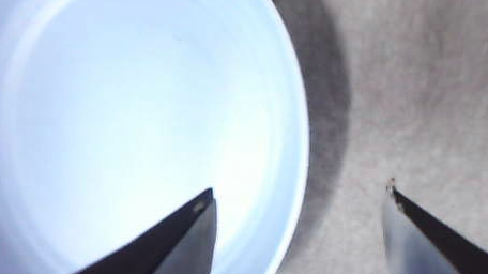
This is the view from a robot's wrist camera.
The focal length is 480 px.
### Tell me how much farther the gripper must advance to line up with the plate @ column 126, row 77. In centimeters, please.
Approx. 12.0 cm.

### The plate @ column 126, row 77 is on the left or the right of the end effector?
Left.

